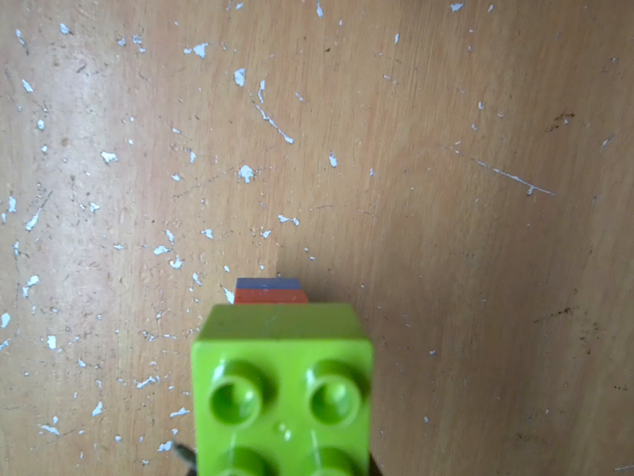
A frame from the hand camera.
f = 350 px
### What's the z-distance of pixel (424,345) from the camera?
~24.2 cm

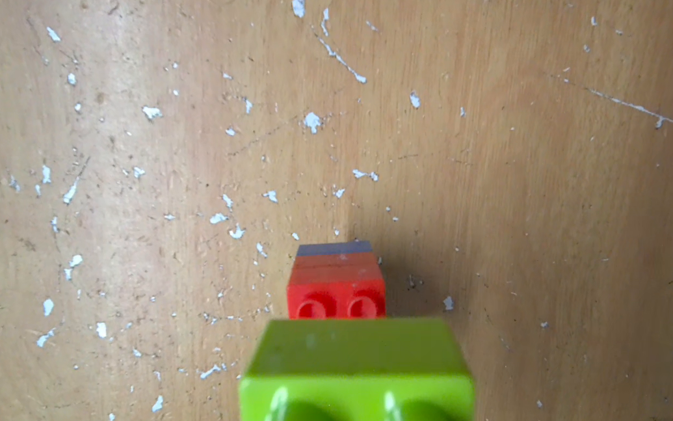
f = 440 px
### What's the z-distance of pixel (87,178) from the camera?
~22.7 cm

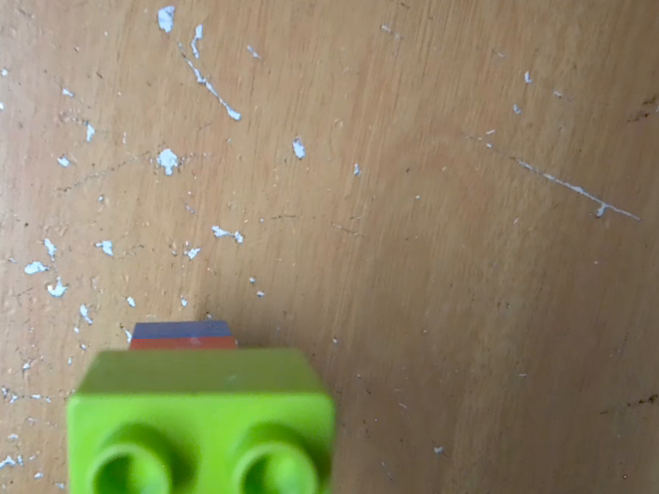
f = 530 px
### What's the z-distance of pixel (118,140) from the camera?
~19.4 cm

